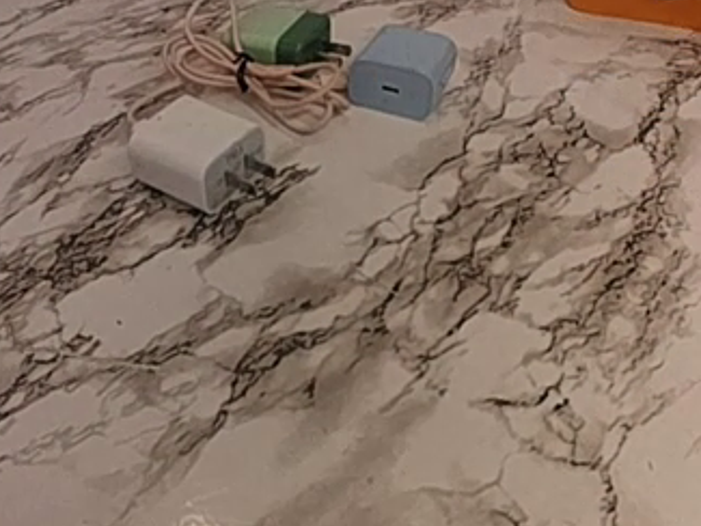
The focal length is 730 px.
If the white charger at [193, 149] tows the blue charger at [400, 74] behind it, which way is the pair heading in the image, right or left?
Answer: left
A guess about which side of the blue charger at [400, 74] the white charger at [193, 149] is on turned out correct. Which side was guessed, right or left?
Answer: left
